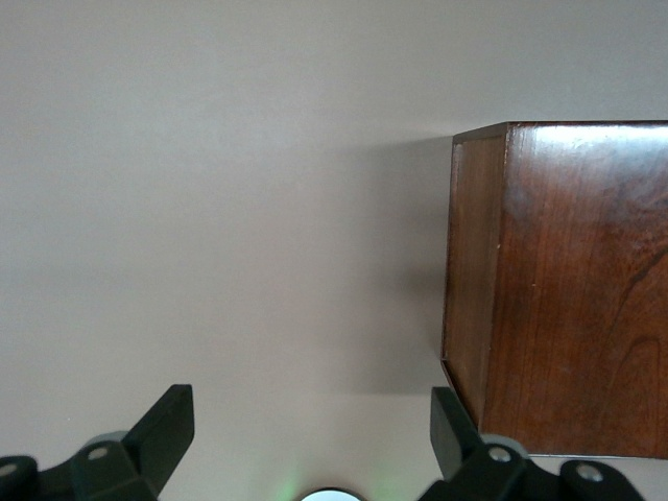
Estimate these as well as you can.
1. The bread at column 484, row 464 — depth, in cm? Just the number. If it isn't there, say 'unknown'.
unknown
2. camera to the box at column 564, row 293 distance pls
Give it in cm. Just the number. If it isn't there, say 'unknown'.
39.0
